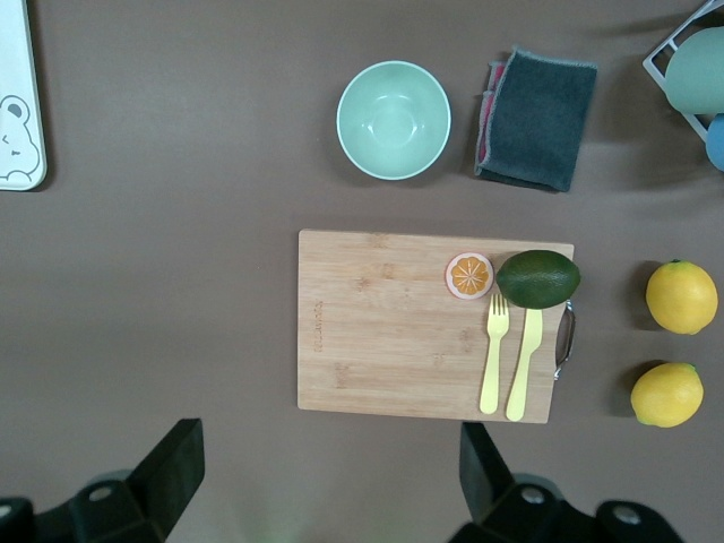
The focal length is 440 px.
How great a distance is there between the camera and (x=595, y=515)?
100 mm

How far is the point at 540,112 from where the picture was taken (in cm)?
48.4

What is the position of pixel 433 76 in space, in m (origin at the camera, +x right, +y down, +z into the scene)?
(0.078, -0.224, 0.496)

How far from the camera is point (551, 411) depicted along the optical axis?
0.572 metres

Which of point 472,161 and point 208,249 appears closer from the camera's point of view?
point 472,161

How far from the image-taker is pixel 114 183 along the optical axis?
0.541 metres

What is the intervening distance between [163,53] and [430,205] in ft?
1.180

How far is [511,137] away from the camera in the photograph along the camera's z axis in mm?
483

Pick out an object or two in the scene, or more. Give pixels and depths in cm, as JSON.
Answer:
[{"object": "cutting board", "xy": [385, 321], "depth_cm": 54.7}]

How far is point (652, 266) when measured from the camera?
527 millimetres

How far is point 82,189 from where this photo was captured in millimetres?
545

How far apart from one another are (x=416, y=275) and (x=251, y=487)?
1.267ft

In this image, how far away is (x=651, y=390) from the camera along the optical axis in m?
0.522

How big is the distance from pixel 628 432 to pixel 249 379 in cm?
50.8

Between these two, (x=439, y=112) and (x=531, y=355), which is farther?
(x=531, y=355)

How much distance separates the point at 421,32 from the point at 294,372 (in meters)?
0.441

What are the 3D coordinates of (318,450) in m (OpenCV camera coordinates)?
(-0.064, 0.245, 0.602)

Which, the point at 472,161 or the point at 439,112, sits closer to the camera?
the point at 439,112
